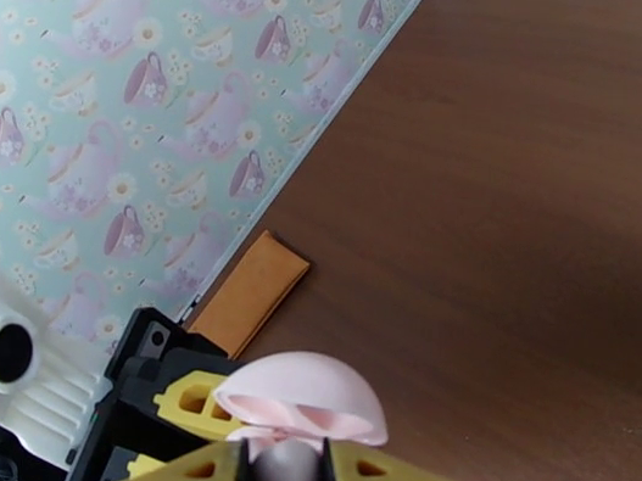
> What's the horizontal offset of the earbud at x=286, y=468 from the tool tip in this view (centimetres)?
left by 0.4
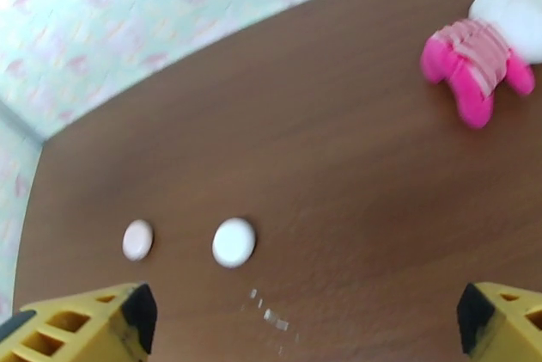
> What's the horizontal offset of the plush toy at x=515, y=27 from the tool tip in this view (centimetres)?
right by 21.8
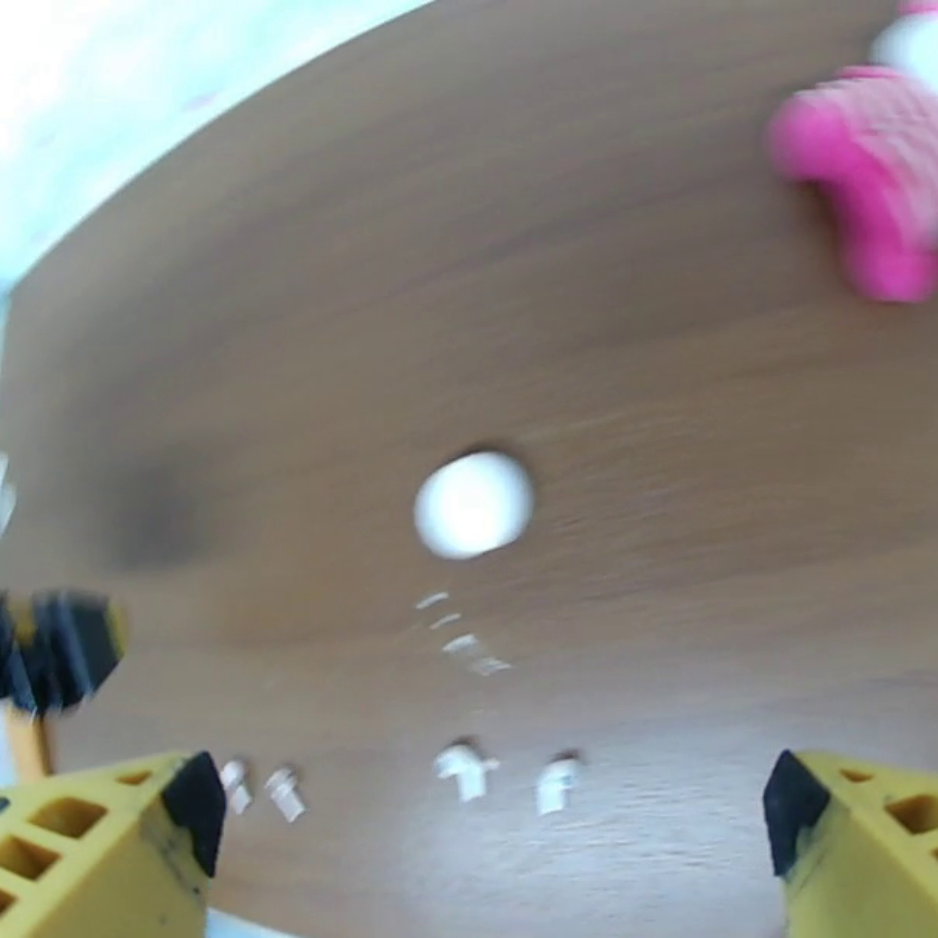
> What's the horizontal offset of the pink-and-white striped plush toy at x=924, y=144 from the tool tip in this view (centimetres)?
right by 19.0
